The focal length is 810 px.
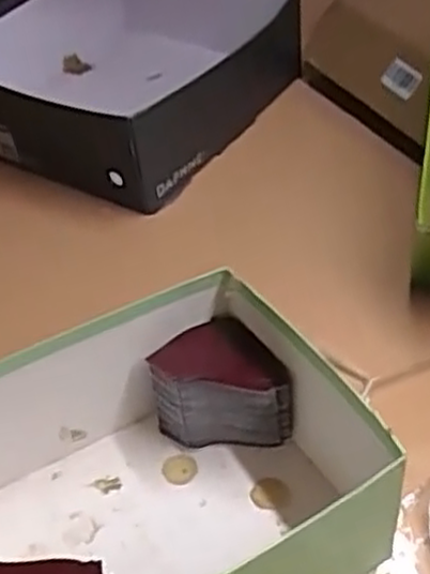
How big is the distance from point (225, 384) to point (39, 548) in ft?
0.606

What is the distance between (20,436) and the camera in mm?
624

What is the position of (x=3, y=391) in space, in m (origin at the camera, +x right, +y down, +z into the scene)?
(-0.155, 0.078, 0.593)

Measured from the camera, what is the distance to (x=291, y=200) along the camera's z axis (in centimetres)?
95.7

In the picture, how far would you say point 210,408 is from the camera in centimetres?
61.7

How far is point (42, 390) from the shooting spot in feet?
1.999

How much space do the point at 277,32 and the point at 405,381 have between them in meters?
0.475

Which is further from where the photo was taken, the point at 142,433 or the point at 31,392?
the point at 142,433

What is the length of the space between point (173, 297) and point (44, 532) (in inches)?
8.00

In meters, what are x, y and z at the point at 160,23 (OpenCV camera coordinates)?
(-0.073, -0.357, 1.162)

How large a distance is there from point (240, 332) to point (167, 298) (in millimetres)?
68

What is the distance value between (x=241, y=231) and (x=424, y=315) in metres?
0.243

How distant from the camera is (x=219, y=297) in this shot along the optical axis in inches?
25.15

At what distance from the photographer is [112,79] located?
3.879ft

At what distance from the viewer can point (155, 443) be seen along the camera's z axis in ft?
2.162

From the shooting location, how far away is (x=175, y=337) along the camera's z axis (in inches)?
25.22

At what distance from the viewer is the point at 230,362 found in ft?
2.035

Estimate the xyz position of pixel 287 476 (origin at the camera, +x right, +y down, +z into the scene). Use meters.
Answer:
(0.056, 0.148, 0.615)

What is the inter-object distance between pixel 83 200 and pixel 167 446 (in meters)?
0.376
